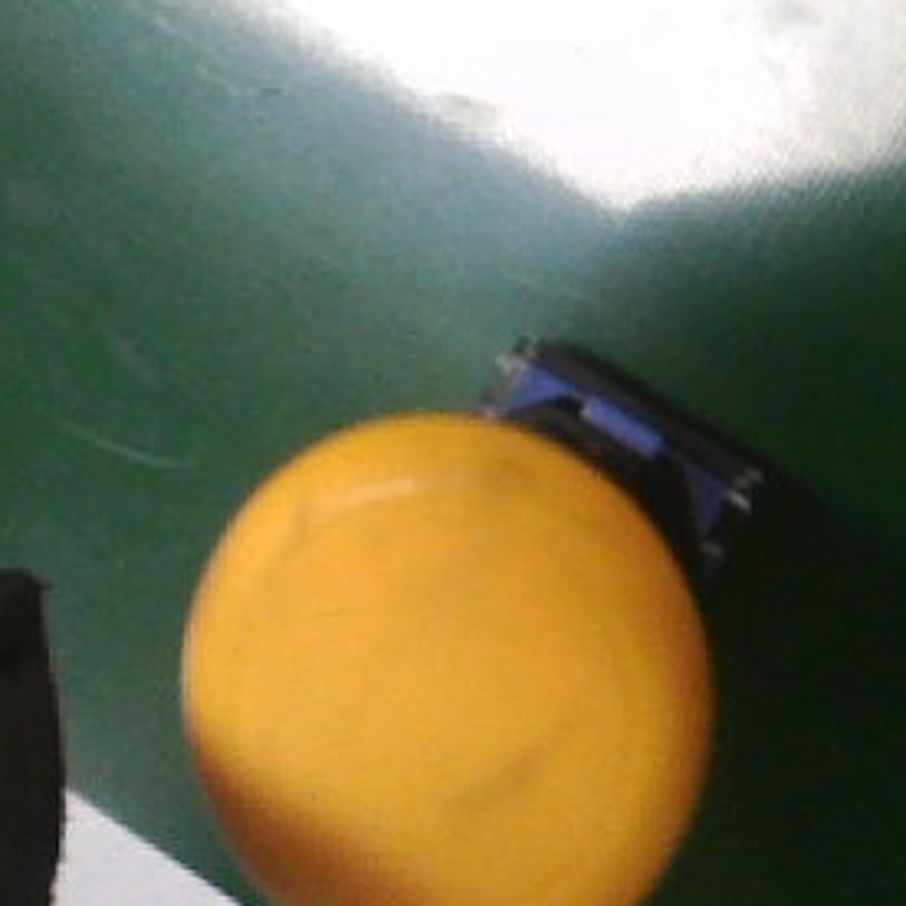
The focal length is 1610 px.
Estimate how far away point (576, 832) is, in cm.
10.3
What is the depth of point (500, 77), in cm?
18.6
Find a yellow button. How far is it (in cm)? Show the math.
Position in the image: (451, 671)
Edges: (185, 697), (710, 697)
Size in pixels = 710 - 185 = 525 px
Physical size ~ 3.6 cm
Distance from the camera = focal length * physical size / size in pixels = 1610 * 3.6 / 525 = 11.0 cm
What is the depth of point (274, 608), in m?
0.108
